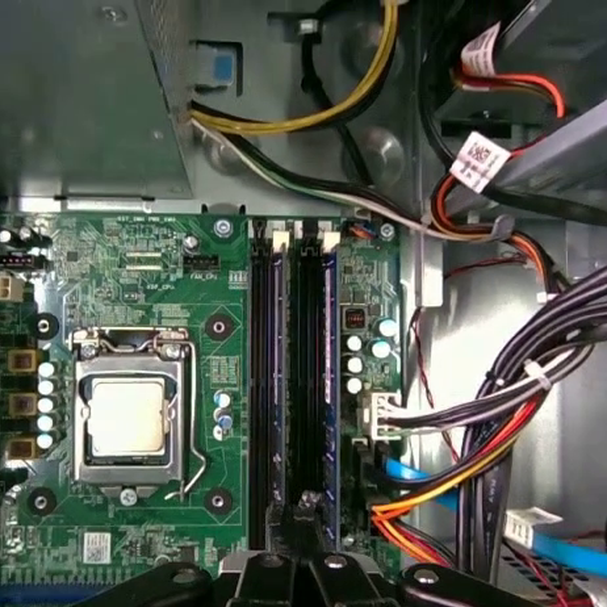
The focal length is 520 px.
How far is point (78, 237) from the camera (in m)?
0.226
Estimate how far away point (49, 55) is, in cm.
11.6
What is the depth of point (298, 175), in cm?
22.8
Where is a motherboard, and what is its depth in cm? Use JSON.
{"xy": [88, 394], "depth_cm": 21.9}
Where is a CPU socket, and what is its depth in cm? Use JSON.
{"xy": [129, 401], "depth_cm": 21.9}
